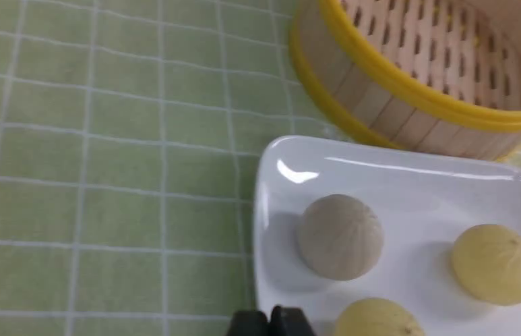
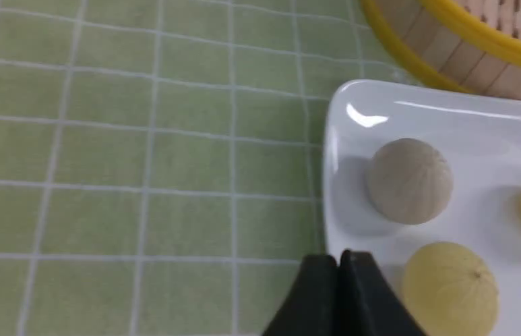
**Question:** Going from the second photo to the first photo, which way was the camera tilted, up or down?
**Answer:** up

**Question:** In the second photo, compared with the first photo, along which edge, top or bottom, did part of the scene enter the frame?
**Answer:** bottom

